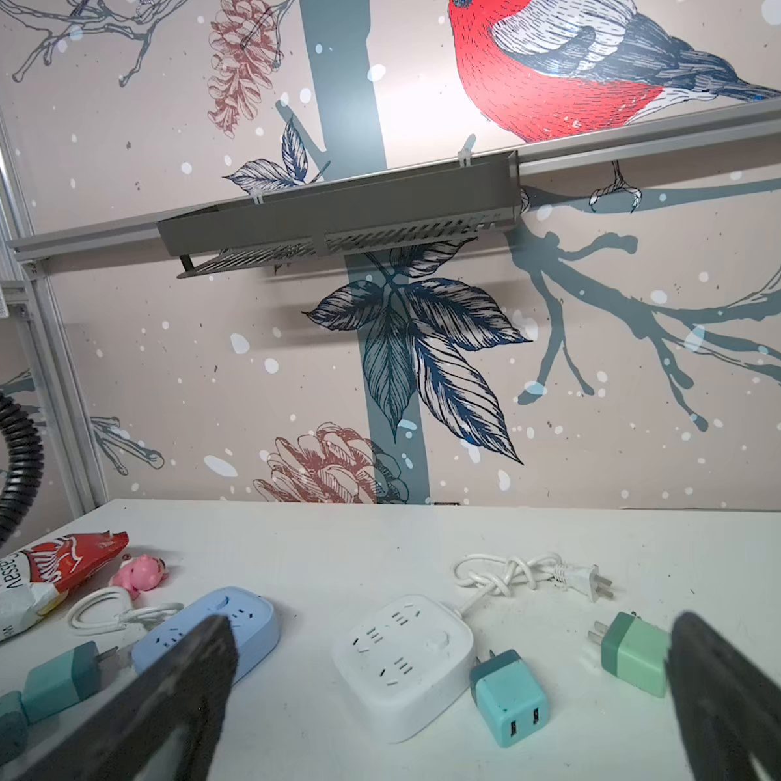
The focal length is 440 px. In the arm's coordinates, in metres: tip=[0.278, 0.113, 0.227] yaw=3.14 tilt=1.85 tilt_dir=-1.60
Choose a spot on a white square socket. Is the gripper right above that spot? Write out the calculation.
White square socket: pixel (403, 662)
Where the gripper would land: below the image
Offset right in the image ≈ -0.049 m
Offset up in the image ≈ 0.210 m
Image right, in the arm's axes = (cos(yaw), sin(yaw)) = (cos(3.14), sin(3.14)) = (-1.000, 0.002)
Image up, in the arm's axes = (-sin(yaw), cos(yaw)) = (-0.002, -1.000)
Move = offset right * image right + offset up * image up = -0.049 * (-1.000, 0.002) + 0.210 * (-0.002, -1.000) = (0.049, -0.210) m
New position = tip + move = (0.278, 0.113) + (0.049, -0.210) = (0.327, -0.097) m
Distance to move = sqrt(0.049^2 + (-0.210)^2) = 0.216 m
Lined up (within 0.02 m)? 0.216 >= 0.02, so no
